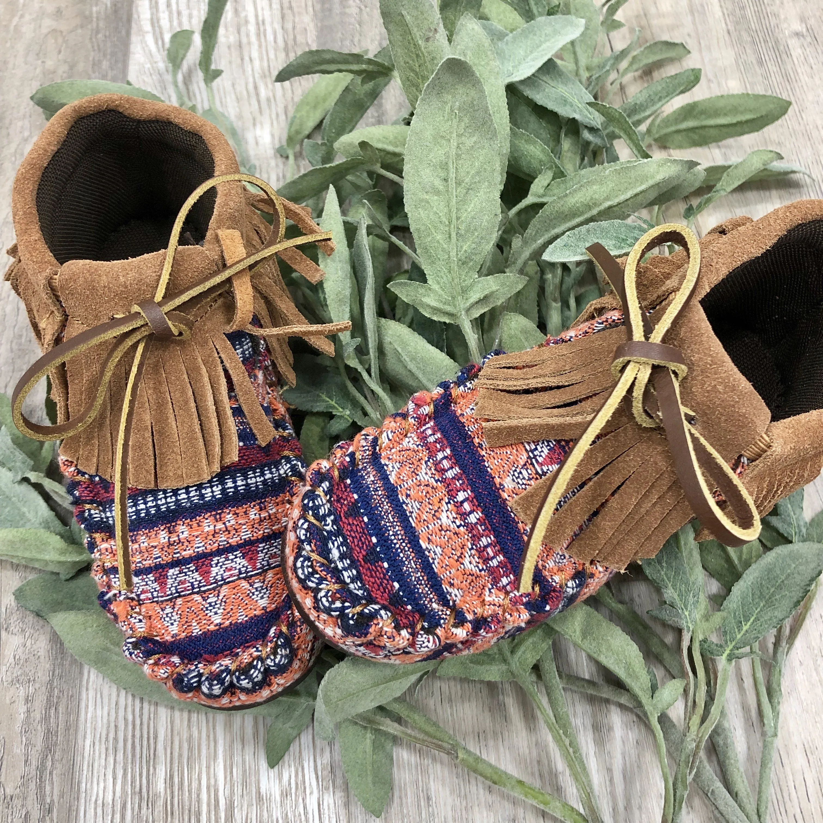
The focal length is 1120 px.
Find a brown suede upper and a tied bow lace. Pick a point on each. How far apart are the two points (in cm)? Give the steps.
Brown suede upper: at (115, 285), depth ≈ 22.3 cm
Tied bow lace: at (166, 328), depth ≈ 22.3 cm
Difference across the image ≈ 1.3 cm
Depth difference = 22.3 - 22.3 = 0.0 cm
Total distance = sqrt(difference across the image^2 + depth difference^2) = sqrt(1.3^2 + 0.0^2) = 1.3 cm
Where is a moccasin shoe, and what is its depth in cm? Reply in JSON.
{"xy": [171, 383], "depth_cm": 23.2}
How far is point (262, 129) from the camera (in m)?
0.31
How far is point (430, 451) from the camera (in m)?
0.22
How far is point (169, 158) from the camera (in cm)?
25.2
